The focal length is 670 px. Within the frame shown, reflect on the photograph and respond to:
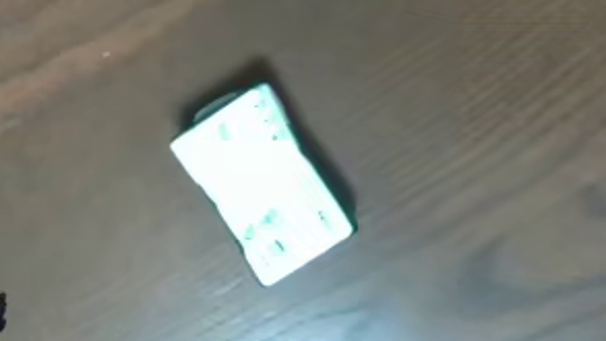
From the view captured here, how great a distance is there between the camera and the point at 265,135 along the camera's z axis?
1.073 ft

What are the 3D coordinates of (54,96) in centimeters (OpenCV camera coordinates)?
(-13.2, -4.0, 35.9)

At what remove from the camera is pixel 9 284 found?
368 mm

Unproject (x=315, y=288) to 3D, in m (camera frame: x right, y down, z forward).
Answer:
(0.007, 0.061, 0.361)

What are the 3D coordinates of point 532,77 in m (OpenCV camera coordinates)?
(0.121, -0.049, 0.348)

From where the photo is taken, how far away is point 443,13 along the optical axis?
0.348 metres

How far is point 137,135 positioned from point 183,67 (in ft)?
0.143

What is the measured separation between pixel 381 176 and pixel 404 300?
2.62 inches

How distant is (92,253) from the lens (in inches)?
14.35

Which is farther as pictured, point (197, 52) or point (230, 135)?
point (197, 52)

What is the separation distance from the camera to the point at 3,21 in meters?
0.358

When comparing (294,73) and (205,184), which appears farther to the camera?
(294,73)

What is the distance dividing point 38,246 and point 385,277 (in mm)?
186

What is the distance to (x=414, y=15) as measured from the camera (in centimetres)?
34.8

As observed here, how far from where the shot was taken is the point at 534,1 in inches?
13.58

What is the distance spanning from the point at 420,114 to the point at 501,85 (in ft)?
0.148

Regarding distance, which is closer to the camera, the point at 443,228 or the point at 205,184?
the point at 205,184

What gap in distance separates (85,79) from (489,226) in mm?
228

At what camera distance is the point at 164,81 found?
35.6 centimetres

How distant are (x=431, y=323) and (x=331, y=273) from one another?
0.058 meters

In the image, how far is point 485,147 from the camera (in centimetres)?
35.2
